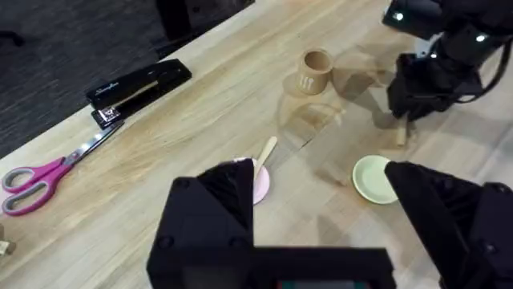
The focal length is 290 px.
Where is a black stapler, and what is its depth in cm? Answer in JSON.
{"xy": [123, 95], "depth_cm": 47.8}
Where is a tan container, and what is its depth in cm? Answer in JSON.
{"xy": [316, 61], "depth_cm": 51.6}
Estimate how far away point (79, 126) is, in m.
0.50
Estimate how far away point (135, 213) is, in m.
0.43
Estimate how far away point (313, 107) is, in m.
0.53
